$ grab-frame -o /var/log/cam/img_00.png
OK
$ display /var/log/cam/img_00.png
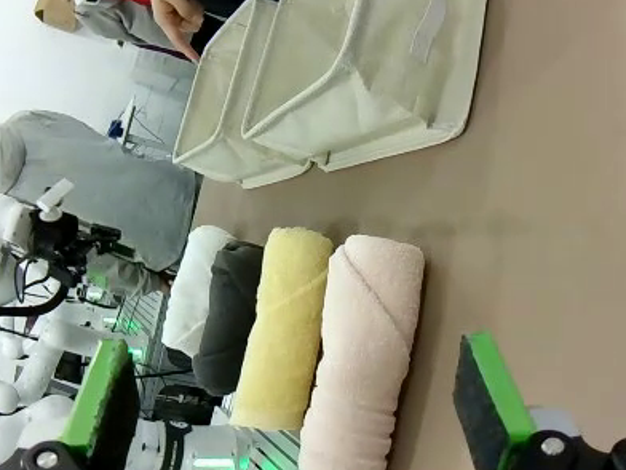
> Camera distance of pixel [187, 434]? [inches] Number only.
41.7
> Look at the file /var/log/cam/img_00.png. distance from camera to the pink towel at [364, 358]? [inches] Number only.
17.9
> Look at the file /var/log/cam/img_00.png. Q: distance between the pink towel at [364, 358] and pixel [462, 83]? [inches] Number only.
9.9
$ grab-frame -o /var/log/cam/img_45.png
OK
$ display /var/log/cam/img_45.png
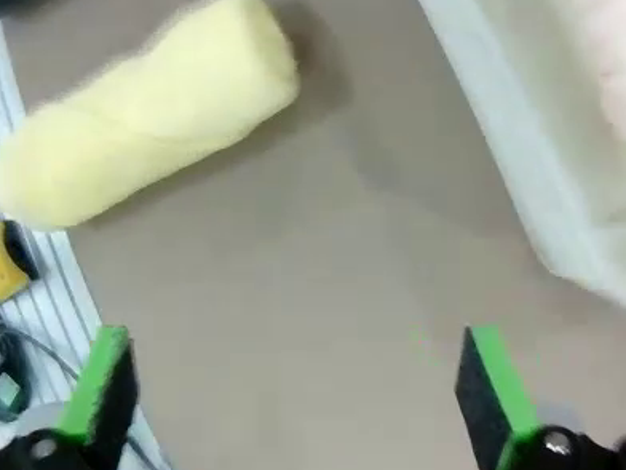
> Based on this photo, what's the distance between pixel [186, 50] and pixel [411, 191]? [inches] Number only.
6.4
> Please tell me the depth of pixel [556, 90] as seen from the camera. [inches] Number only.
12.8
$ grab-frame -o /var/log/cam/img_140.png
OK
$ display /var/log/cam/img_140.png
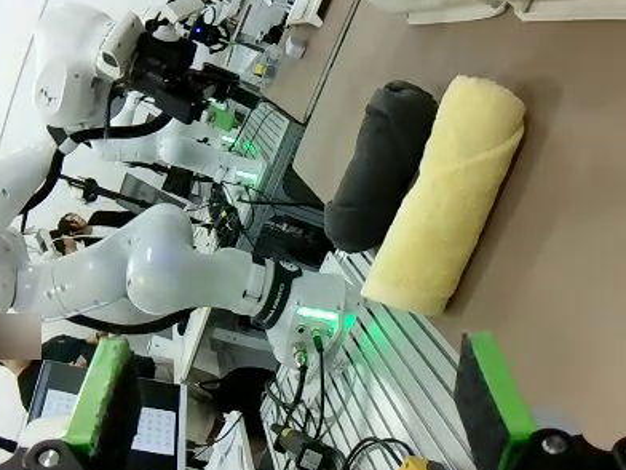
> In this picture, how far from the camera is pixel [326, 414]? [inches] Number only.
39.2
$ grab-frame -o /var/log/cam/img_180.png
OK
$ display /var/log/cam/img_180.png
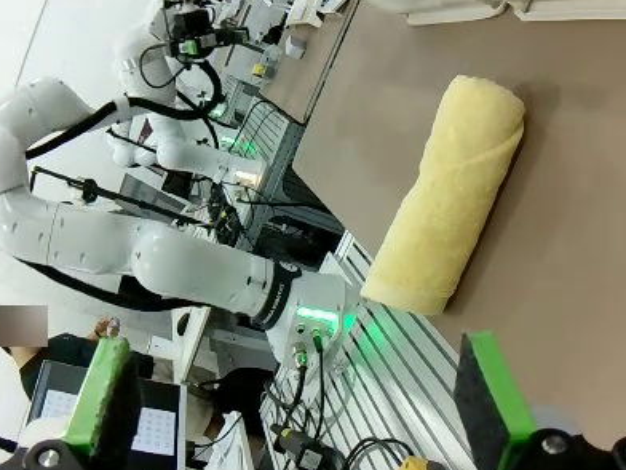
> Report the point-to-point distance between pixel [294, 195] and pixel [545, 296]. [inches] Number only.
69.3
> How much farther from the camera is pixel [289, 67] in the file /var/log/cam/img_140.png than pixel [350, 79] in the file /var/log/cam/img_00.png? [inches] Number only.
81.7
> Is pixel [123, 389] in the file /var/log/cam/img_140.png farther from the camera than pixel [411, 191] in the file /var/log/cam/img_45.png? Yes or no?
no
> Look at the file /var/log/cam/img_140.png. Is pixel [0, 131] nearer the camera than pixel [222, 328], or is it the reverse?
pixel [222, 328]
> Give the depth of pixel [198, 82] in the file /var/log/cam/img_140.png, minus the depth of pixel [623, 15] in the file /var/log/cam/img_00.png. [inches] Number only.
15.5
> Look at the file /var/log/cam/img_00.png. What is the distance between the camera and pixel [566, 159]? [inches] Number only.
14.9
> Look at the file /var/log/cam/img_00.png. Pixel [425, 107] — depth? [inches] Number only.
19.0
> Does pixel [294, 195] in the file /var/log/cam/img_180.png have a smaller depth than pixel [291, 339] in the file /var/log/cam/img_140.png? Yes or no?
no
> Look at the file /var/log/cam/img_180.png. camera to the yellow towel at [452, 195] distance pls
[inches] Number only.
19.0
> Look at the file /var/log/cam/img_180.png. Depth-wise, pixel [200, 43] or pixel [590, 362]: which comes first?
pixel [590, 362]
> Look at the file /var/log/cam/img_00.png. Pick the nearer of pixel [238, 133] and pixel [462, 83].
pixel [462, 83]
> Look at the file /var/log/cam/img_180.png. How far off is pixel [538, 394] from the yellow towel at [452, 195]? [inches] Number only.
7.2
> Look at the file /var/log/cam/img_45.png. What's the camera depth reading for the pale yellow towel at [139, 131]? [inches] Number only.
12.9
